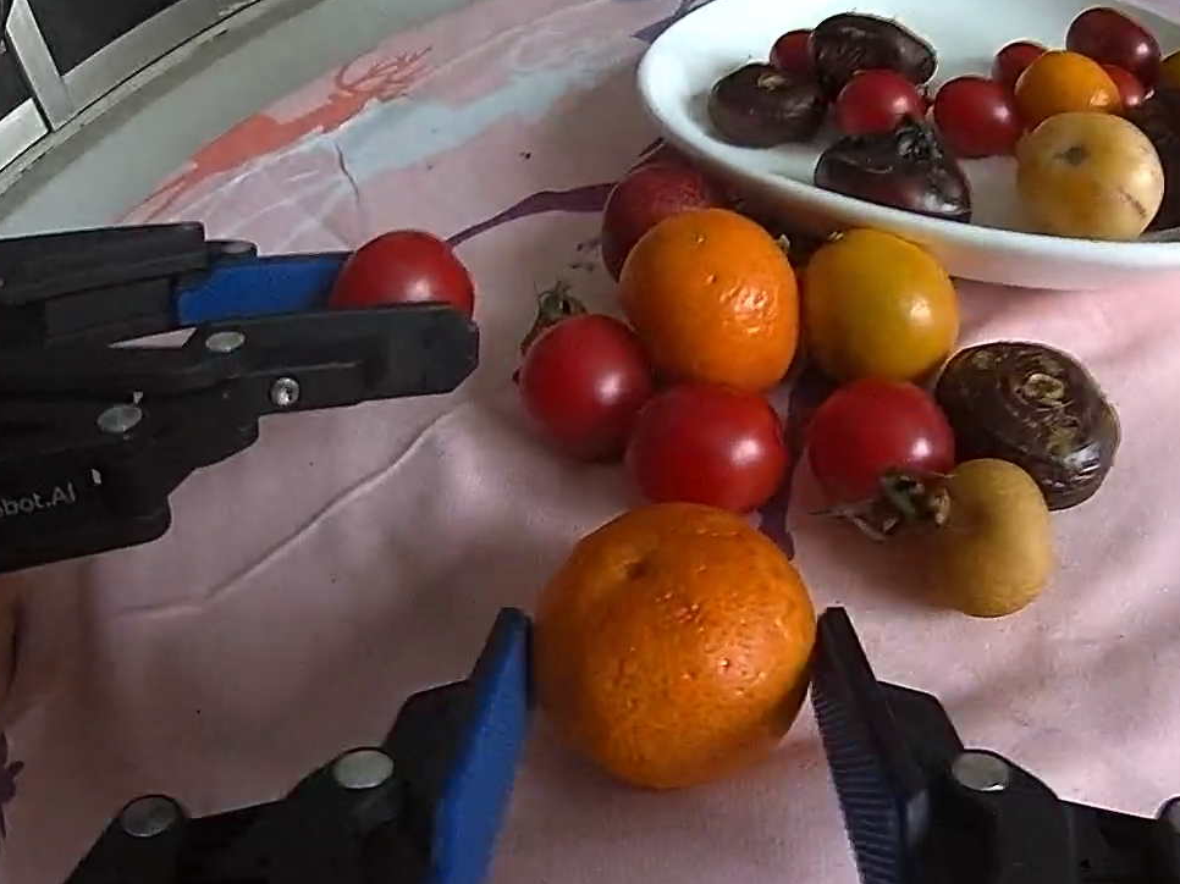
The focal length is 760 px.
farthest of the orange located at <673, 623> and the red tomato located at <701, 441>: the red tomato
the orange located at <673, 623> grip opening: 42 millimetres
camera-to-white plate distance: 303 millimetres
